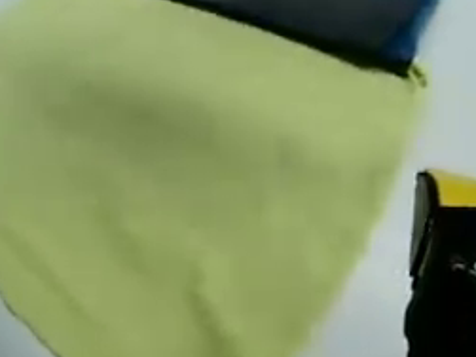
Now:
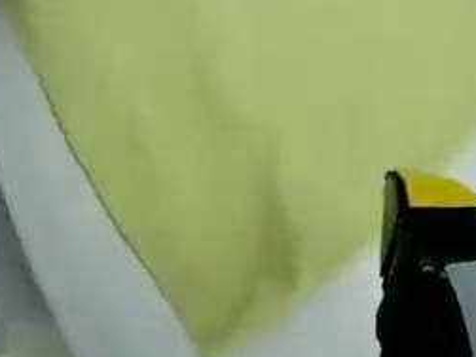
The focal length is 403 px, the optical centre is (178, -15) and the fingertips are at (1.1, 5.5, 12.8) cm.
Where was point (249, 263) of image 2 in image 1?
out of view
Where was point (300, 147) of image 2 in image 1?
[217, 270]
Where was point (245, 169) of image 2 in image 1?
[172, 301]
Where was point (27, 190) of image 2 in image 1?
out of view
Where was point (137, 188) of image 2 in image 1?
[79, 333]
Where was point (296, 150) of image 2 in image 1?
[217, 273]
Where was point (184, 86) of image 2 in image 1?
[98, 240]
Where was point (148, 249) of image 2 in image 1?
out of view
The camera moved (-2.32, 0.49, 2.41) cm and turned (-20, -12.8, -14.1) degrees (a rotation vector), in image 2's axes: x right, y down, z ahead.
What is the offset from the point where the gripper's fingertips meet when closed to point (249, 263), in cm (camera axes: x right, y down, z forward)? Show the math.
Same point in image 1: out of view, so can't triangulate
Depth ≈ 13.0 cm
Right of the camera ≈ 2.8 cm
Down from the camera ≈ 10.9 cm
Offset = (right, down, depth) - fingertips = (2.8, 10.9, 13.0) - (1.1, 5.5, 12.8) = (1.7, 5.4, 0.2) cm
Between the fingers? no
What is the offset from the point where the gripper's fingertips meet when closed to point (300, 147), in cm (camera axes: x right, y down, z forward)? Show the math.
Same point in image 1: (217, 270)
Lens distortion: too large to triangulate
Depth ≈ 15.8 cm
Right of the camera ≈ 5.2 cm
Down from the camera ≈ 6.9 cm
Offset = (right, down, depth) - fingertips = (5.2, 6.9, 15.8) - (1.1, 5.5, 12.8) = (4.1, 1.4, 3.0) cm
Between the fingers? no
